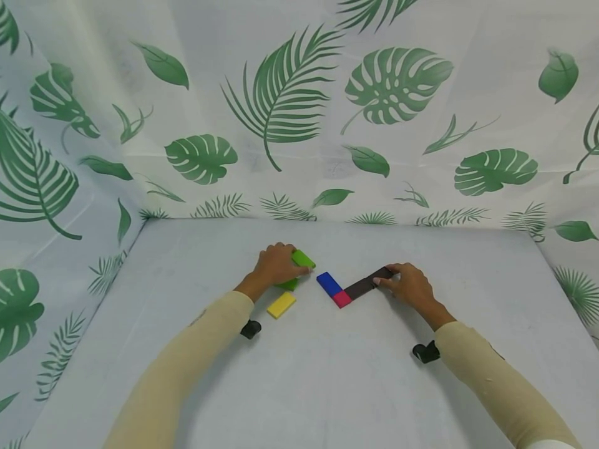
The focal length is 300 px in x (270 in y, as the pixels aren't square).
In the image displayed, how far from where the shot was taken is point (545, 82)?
42.9 cm

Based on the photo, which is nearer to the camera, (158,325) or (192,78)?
(192,78)

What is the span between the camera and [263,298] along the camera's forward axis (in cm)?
64.1

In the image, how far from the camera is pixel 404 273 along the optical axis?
2.018 feet

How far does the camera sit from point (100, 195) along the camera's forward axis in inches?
22.77

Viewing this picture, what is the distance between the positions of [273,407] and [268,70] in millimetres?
604

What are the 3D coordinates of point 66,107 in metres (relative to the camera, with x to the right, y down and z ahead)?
(-0.337, -0.187, 0.442)

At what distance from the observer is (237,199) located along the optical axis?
766mm

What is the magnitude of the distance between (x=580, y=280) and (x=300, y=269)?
597 mm

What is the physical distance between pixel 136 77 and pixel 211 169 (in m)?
0.226

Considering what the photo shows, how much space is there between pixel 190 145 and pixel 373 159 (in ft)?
1.178

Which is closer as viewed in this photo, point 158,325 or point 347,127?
point 347,127

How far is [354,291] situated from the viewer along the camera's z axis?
65.5 cm

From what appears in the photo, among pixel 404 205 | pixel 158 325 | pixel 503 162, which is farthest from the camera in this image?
pixel 404 205

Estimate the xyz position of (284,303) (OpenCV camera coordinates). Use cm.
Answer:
(-3.1, 18.5, 63.5)

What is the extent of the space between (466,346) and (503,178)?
364 millimetres

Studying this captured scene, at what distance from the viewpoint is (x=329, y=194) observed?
28.10 inches

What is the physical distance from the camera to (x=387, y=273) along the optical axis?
67.7cm

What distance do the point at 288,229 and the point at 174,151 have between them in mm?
342

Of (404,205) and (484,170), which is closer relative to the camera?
(484,170)

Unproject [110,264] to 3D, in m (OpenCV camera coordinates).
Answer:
(-0.404, 0.096, 0.652)

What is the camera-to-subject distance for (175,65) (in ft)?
1.556

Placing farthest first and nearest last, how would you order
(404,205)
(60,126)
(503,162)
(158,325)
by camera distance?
(404,205) > (158,325) > (503,162) > (60,126)
